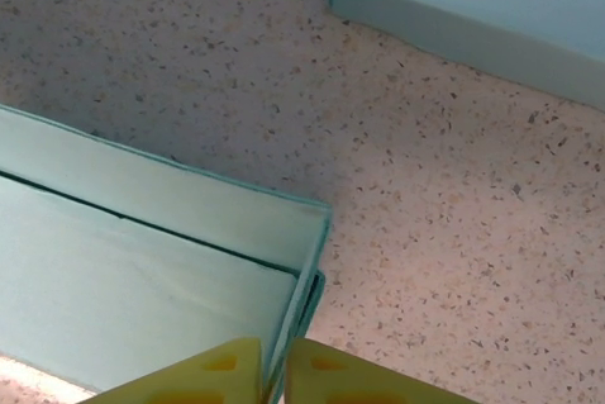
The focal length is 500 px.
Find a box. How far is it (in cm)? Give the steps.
Location: (99, 261)
Edge pixels: (33, 365), (101, 140)
Size in pixels = √((101 - 33)² + (365 - 140)²) = 235 px
Actual size ≈ 5.3 cm
Depth = focal length · actual size / size in pixels = 500 · 5.3 / 235 = 11.3 cm
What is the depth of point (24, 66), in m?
0.235
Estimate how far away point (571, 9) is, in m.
0.174
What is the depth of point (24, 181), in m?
0.112
